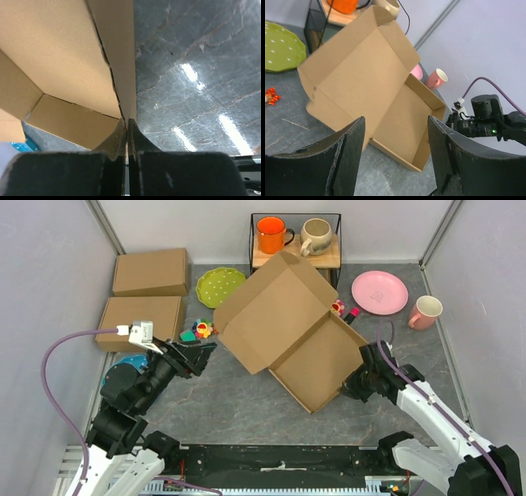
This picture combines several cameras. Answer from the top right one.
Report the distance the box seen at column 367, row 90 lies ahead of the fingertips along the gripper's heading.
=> approx. 20.4 cm
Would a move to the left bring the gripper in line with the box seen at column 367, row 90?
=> yes
